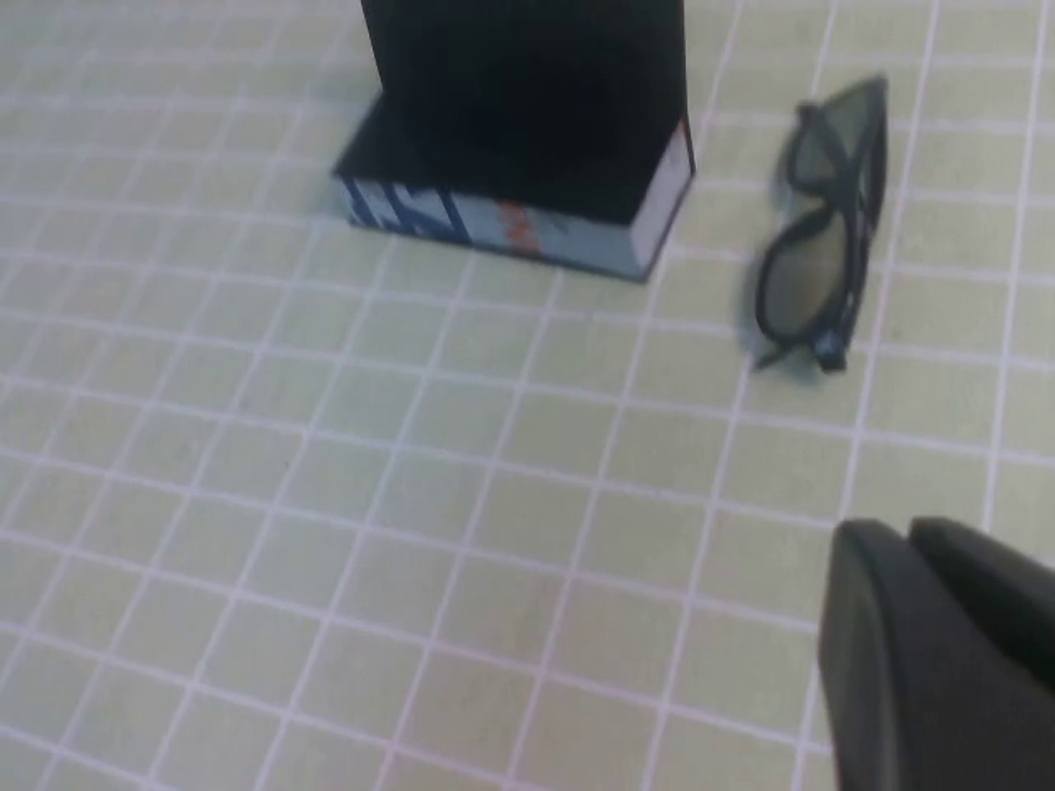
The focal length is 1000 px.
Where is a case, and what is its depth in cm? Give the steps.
Position in the image: (520, 98)
Edge pixels: (351, 140), (689, 140)
Size in the image = 689 − 351 = 338 px
Real size ≈ 16.9 cm
Depth = focal length × real size / size in the image = 1000 × 16.9 / 338 = 50.0 cm
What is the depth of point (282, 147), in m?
0.598
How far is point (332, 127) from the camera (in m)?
0.594
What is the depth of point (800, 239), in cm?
43.6
